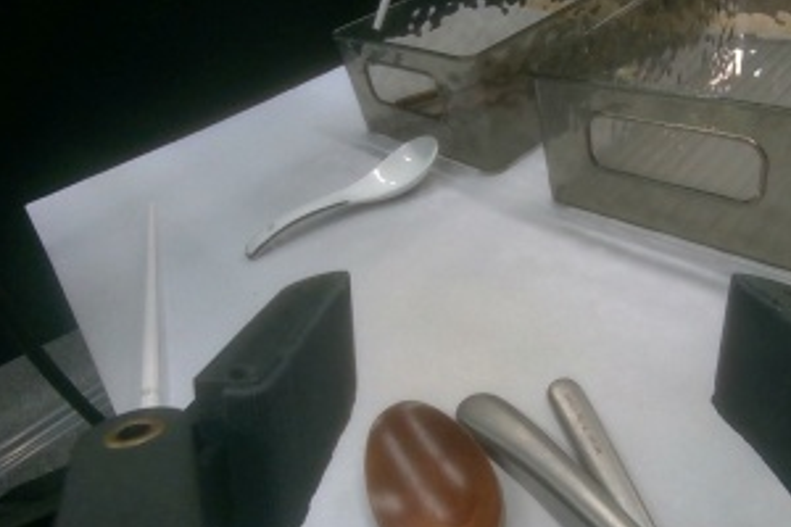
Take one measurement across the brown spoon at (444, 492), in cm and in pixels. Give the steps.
Actual size ≈ 4.2 cm
Edges: (371, 495), (500, 491)
Size in the image = √((500 - 371)² + (495 - 491)²) = 129 px
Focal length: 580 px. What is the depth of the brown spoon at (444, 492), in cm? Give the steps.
Distance from the camera = focal length × actual size / size in the image = 580 × 4.2 / 129 = 18.9 cm
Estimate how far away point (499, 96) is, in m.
0.337
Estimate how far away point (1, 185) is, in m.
1.055
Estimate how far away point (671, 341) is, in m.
0.236
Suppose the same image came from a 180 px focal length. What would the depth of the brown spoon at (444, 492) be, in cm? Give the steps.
Distance from the camera = focal length × actual size / size in the image = 180 × 4.2 / 129 = 5.9 cm
